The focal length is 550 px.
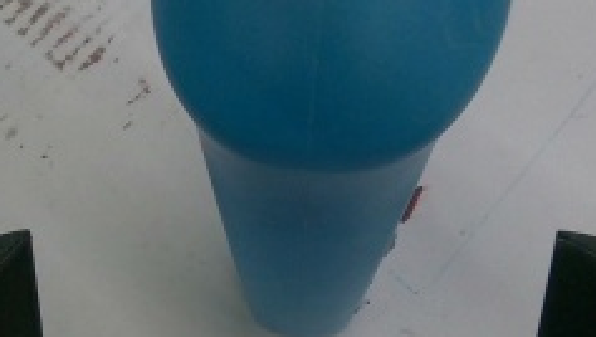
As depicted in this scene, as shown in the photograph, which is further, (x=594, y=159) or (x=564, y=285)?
(x=594, y=159)

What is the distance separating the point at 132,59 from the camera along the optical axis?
0.882 feet

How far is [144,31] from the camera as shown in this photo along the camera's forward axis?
276mm

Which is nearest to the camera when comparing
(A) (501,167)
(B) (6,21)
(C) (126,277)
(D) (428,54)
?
(D) (428,54)

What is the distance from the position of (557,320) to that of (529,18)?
219mm

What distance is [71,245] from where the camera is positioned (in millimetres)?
227

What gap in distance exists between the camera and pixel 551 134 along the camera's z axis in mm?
253

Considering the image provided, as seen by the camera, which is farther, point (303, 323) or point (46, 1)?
point (46, 1)

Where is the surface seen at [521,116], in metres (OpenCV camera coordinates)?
(0.097, -0.022, 0.256)

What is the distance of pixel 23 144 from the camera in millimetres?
248

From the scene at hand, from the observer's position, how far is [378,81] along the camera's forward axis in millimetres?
72

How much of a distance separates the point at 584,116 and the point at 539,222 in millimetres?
56

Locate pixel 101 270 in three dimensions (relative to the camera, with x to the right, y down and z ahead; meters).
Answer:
(-0.084, 0.043, 0.222)

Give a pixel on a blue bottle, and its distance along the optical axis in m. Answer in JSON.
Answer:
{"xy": [325, 134], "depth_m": 0.074}

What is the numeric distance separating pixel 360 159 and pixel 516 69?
216mm

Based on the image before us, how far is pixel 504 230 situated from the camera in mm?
233

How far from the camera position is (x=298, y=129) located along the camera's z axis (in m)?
0.074
